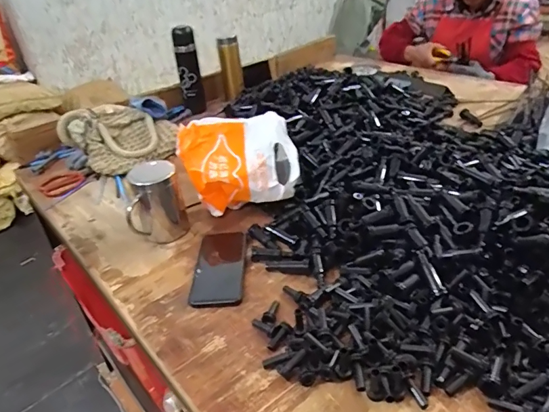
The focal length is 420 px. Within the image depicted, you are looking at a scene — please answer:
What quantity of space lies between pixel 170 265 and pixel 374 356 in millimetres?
334

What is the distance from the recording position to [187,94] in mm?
1171

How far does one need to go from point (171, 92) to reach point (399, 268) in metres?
0.855

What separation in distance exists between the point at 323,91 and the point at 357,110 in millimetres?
156

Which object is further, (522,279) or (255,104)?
(255,104)

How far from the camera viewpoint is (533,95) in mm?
1036

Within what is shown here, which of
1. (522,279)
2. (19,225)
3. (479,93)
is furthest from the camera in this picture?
(19,225)

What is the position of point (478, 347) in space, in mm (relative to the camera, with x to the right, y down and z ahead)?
(228, 158, 482)

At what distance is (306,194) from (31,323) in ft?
4.140

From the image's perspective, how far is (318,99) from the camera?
1.035 meters

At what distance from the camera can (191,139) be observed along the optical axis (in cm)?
69.3

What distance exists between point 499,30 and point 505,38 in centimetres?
3.0

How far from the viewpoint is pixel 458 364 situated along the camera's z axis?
1.513 ft

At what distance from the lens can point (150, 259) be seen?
679mm

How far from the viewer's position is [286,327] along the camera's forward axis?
1.728 feet

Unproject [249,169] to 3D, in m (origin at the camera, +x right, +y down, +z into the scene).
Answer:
(-0.041, -0.058, 0.679)

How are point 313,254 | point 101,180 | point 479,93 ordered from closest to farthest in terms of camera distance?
1. point 313,254
2. point 101,180
3. point 479,93

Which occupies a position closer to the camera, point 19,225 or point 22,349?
point 22,349

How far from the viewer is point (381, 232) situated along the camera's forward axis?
60.8 cm

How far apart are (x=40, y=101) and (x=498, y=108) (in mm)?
1982

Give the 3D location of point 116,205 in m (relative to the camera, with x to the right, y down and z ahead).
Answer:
(-0.317, -0.001, 0.840)

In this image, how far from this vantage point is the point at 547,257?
1.733 ft

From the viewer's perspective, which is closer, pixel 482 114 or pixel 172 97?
pixel 482 114
